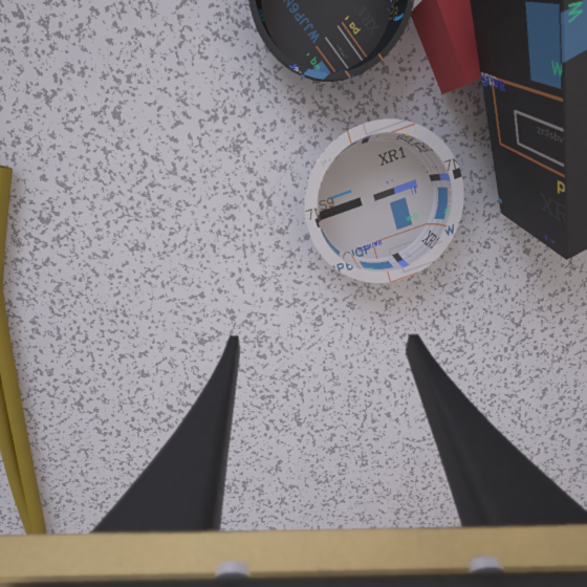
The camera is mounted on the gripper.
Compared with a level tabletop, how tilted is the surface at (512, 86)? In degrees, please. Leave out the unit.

90

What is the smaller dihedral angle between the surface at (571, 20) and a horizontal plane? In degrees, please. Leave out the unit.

22

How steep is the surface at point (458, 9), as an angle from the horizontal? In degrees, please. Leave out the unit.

0

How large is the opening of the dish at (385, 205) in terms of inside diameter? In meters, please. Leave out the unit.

0.058

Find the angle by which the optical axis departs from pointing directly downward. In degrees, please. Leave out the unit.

18

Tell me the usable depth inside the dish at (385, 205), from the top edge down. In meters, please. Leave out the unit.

0.015

